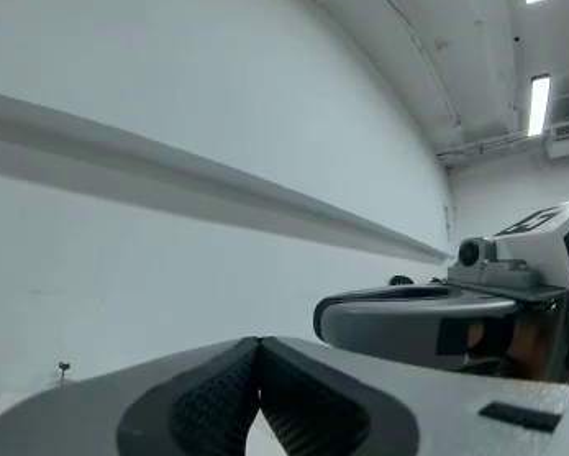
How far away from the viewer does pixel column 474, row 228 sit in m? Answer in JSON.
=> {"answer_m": 3.75}
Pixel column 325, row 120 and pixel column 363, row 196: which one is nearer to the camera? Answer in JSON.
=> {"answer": "pixel column 325, row 120"}
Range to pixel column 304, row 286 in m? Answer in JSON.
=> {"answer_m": 1.21}
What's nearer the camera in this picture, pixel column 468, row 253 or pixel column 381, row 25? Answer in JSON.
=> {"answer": "pixel column 468, row 253"}
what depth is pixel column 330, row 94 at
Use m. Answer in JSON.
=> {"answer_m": 1.36}
